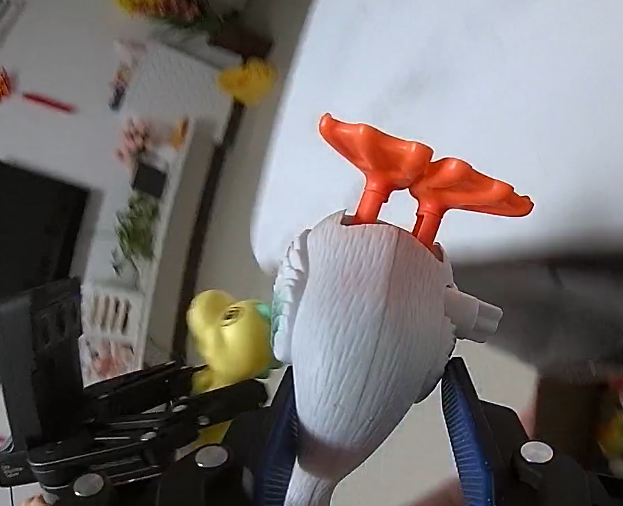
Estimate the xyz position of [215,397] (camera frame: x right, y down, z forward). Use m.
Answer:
(-0.048, 0.068, 0.192)

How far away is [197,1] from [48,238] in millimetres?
1794

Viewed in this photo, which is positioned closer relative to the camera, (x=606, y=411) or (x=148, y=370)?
(x=148, y=370)

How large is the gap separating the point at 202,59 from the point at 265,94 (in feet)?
2.113

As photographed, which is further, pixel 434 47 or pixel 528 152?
pixel 434 47

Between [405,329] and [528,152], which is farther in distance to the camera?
[528,152]

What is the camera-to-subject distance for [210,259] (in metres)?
2.522

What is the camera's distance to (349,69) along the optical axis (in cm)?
38.5

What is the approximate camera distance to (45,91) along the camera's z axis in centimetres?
216.4

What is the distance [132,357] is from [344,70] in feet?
7.725

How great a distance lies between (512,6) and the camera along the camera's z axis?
235 mm

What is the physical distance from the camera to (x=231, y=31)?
2646 mm

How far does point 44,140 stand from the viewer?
2.170 meters

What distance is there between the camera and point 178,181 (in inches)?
100.89

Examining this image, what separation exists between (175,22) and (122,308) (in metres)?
1.885

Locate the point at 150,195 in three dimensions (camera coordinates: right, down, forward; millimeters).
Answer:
(-1001, -358, 2473)

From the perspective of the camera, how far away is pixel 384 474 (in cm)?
110.8

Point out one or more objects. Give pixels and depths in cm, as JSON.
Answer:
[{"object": "white toy goose", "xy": [371, 296], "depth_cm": 10.1}]
